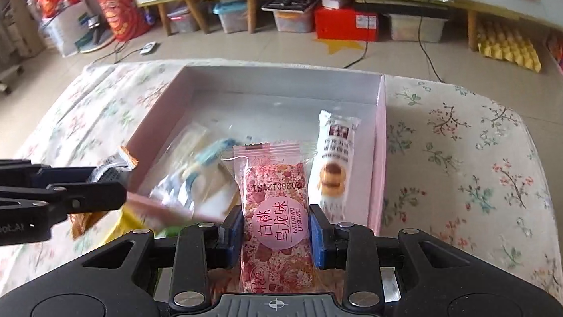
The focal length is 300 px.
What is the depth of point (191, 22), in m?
1.231
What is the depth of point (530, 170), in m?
0.237
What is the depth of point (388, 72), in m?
0.879
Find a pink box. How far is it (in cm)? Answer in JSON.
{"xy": [249, 103], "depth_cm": 36.6}
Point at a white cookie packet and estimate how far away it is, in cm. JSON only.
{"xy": [329, 178], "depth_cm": 24.7}
